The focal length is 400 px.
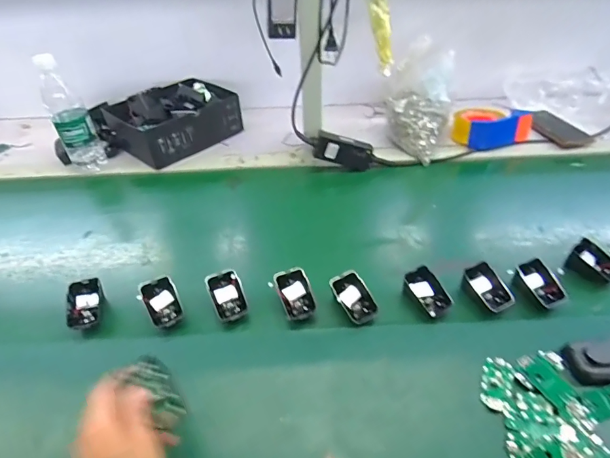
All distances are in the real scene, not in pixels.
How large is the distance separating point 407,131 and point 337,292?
44.2 cm

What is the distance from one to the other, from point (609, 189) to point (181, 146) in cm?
88.2

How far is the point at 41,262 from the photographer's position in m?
0.654

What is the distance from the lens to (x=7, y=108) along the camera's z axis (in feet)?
3.436

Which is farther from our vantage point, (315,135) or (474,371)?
(315,135)

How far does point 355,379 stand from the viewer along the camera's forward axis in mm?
498

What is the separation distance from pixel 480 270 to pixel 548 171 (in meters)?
0.413

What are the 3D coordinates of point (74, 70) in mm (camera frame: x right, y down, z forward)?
(-592, -407, 1030)

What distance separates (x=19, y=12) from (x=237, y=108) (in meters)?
0.559

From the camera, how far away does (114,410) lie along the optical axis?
36.6cm

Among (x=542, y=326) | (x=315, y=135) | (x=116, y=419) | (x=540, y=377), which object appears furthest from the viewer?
(x=315, y=135)

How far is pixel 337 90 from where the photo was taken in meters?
1.045

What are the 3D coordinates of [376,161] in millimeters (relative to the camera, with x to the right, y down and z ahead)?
(145, -135, 807)

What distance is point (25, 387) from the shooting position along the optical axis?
0.514 meters

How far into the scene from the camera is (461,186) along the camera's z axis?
0.891m

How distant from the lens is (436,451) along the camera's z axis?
17.82 inches

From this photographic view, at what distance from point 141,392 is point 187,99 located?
0.701 m

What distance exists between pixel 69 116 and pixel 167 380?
642 mm

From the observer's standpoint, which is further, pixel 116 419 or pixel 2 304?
pixel 2 304

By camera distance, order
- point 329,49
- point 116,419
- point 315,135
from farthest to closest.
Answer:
point 315,135 → point 329,49 → point 116,419

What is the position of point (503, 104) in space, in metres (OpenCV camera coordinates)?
(0.534, -0.335, 1.075)

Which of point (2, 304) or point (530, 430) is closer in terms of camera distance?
point (530, 430)

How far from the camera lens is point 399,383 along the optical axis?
19.13 inches
